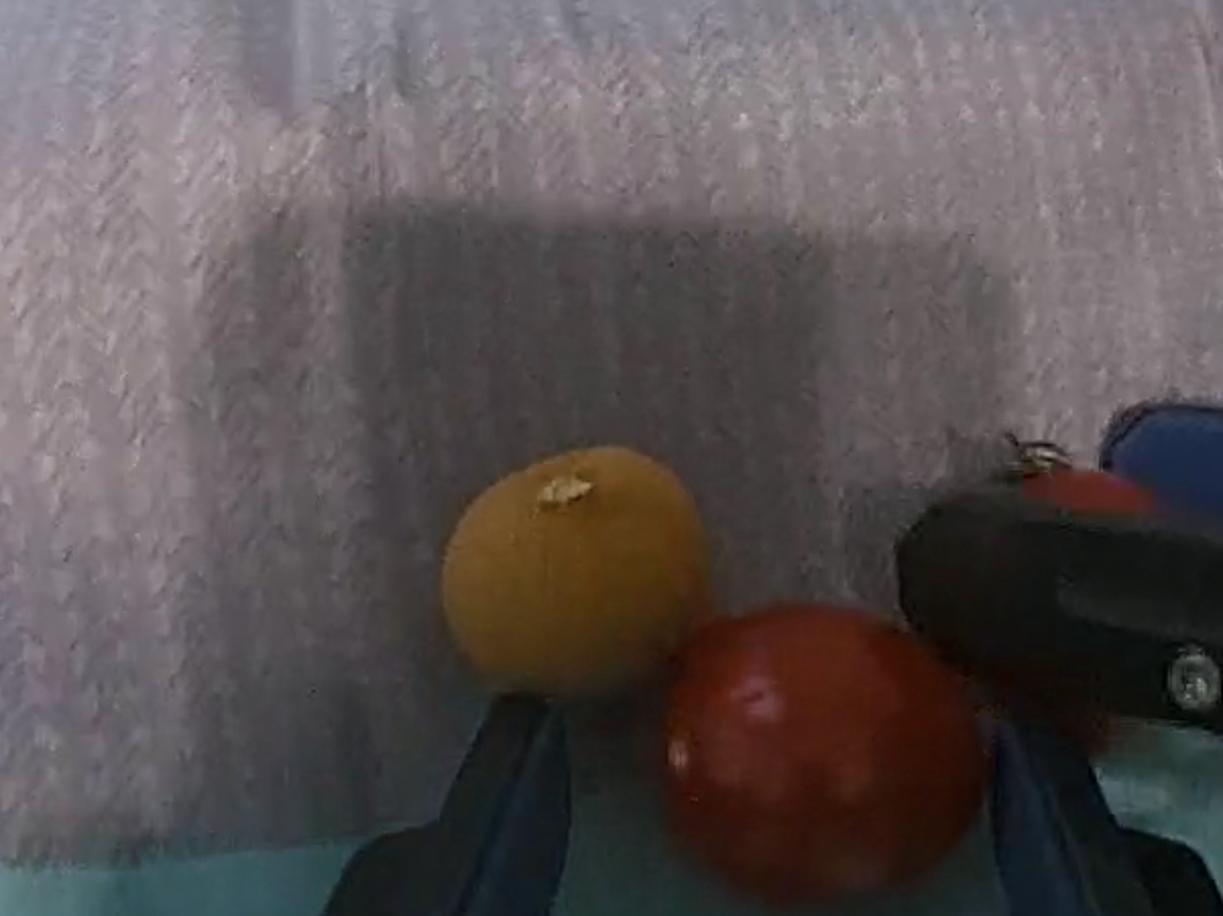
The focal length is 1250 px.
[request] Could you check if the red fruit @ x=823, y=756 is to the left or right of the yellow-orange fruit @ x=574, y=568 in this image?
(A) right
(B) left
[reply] (A) right
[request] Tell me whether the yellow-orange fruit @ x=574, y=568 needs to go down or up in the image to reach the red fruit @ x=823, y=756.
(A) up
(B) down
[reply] (B) down
